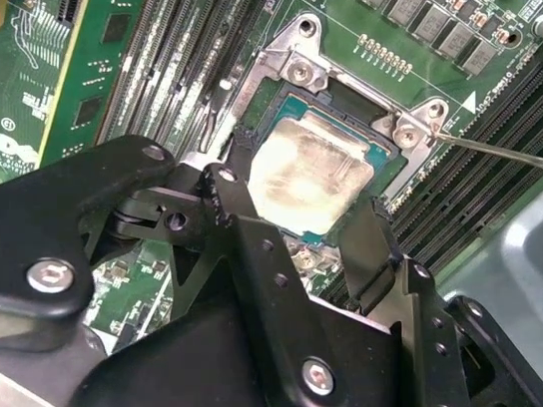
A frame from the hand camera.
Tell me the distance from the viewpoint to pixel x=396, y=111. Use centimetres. 14.2
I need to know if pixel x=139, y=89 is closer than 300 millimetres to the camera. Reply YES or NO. YES.
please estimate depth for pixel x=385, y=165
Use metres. 0.157
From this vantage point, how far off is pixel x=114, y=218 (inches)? 3.7
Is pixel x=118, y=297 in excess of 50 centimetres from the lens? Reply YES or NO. NO.
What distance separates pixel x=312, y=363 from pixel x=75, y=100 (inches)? 4.1
